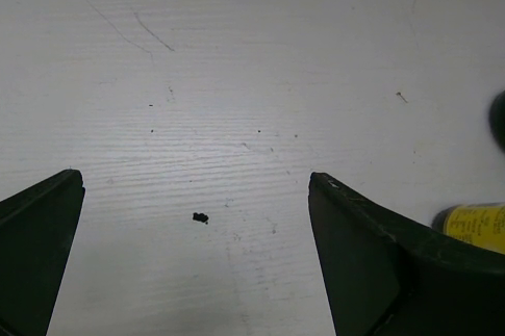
I need to move sideways to line up with the yellow-labelled bottle at (x=499, y=231), and the move is 17 cm right.
